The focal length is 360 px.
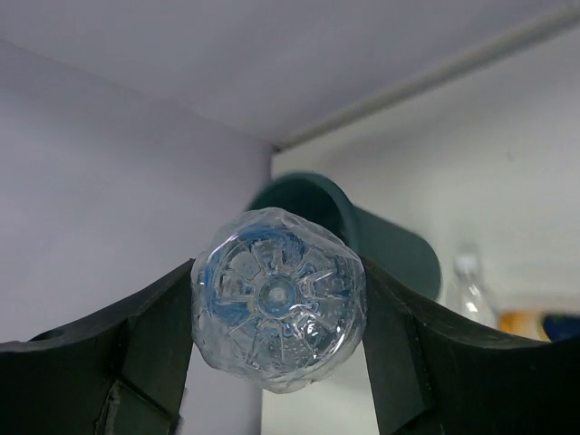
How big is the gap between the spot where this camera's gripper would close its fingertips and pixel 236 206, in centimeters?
69.5

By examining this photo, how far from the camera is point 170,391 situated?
10.7 centimetres

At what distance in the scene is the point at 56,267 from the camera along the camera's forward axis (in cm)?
58.2

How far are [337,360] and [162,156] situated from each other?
0.69 metres

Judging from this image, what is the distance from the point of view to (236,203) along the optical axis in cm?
83.2

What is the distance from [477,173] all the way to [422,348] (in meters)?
0.51

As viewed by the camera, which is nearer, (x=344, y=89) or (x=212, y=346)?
(x=212, y=346)

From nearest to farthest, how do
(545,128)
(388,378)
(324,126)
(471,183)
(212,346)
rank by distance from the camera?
(388,378), (212,346), (545,128), (471,183), (324,126)

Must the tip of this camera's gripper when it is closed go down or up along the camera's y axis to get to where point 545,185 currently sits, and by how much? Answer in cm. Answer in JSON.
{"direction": "up", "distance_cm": 6.3}

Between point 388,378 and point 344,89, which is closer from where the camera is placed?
point 388,378

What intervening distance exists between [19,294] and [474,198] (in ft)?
2.29

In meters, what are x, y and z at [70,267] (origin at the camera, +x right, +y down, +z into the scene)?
(-0.371, 0.080, 0.594)

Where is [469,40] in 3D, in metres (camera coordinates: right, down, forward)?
(0.272, -0.274, 0.540)

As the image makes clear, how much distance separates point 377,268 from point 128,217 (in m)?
0.64

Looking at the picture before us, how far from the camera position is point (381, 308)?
0.11 m

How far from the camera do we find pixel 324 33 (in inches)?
21.43

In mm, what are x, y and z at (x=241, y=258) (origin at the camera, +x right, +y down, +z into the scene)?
(-18, 14, 132)

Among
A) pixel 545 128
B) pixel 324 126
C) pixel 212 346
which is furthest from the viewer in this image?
pixel 324 126

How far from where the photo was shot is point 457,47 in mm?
557

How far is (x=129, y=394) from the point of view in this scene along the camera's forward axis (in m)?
0.08

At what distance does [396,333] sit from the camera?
92 millimetres

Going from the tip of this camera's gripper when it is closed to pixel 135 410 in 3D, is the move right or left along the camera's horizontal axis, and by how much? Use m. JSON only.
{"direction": "left", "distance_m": 0.031}

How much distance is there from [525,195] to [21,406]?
0.54 meters

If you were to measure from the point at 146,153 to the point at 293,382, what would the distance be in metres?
0.68

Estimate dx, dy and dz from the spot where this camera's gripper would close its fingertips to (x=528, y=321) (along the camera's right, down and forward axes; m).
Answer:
(0.270, 0.094, 0.246)

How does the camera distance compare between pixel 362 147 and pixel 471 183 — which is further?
pixel 362 147

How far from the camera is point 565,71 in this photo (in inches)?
17.98
